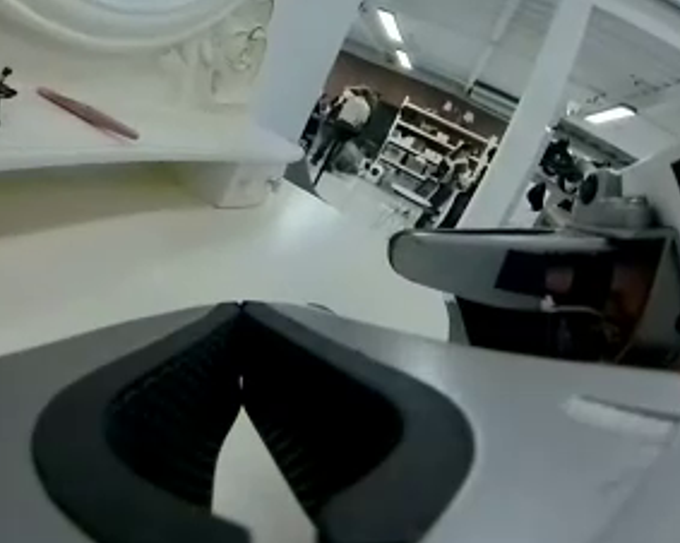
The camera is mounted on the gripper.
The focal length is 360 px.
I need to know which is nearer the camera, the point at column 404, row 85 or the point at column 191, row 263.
the point at column 191, row 263
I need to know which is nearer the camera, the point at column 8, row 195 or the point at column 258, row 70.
the point at column 8, row 195
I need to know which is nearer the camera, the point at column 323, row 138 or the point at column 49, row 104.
the point at column 49, row 104
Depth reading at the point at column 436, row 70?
448.1 cm
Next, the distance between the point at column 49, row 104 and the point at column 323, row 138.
432.1 cm
